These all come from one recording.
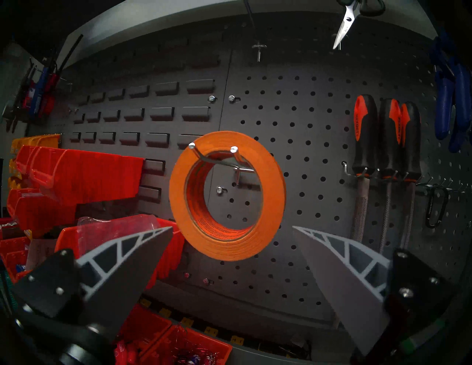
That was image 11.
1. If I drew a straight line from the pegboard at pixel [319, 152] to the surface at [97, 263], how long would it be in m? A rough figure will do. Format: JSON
{"estimate_m": 0.26}
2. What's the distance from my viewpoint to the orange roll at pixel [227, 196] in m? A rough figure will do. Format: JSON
{"estimate_m": 0.28}
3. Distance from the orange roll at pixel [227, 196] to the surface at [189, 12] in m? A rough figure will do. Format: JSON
{"estimate_m": 0.58}
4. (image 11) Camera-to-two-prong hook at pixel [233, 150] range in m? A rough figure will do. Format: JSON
{"estimate_m": 0.13}
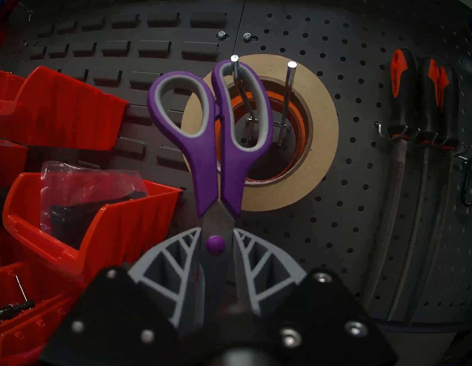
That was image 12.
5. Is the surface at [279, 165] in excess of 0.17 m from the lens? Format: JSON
{"estimate": true}
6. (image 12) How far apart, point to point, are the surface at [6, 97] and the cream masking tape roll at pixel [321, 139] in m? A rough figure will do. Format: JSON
{"estimate_m": 0.33}
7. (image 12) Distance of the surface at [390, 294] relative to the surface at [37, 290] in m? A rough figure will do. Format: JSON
{"estimate_m": 0.49}
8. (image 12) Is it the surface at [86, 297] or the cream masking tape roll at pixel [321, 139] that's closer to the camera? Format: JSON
{"estimate": "surface at [86, 297]"}
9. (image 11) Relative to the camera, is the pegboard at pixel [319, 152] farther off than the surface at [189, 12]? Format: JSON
{"estimate": false}
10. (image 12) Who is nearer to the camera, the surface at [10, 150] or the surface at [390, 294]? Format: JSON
{"estimate": "surface at [390, 294]"}
